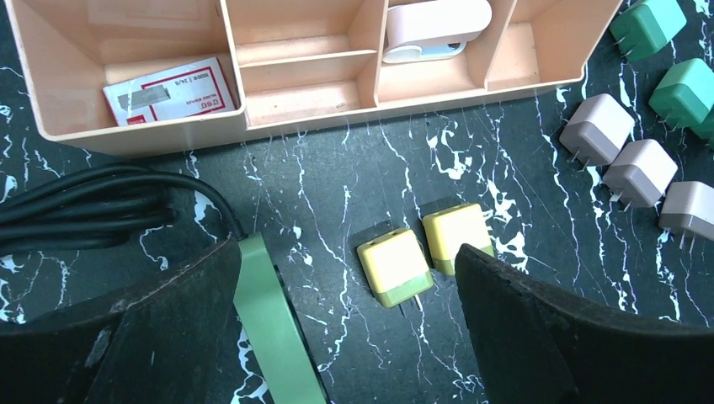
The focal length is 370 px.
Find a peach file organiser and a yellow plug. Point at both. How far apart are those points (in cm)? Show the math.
Peach file organiser: pixel (298, 48), depth: about 24.7 cm
Yellow plug: pixel (392, 258), depth: about 25.0 cm
Gap across the image: about 15.7 cm
Depth gap = 25.0 - 24.7 = 0.3 cm
Straight-line distance = sqrt(gap across the image^2 + depth gap^2) = sqrt(15.7^2 + 0.3^2) = 15.7 cm
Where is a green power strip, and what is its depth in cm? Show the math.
Pixel: (261, 303)
Edges: (248, 335), (294, 316)
Apparent size = sqrt((294 - 248)^2 + (335 - 316)^2) = 50 px
True size: about 2.8 cm
Depth = focal length * true size / apparent size = 370 * 2.8 / 50 = 20.7 cm
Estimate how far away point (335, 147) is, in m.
0.27
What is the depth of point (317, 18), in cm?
22.3
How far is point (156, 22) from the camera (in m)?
0.19
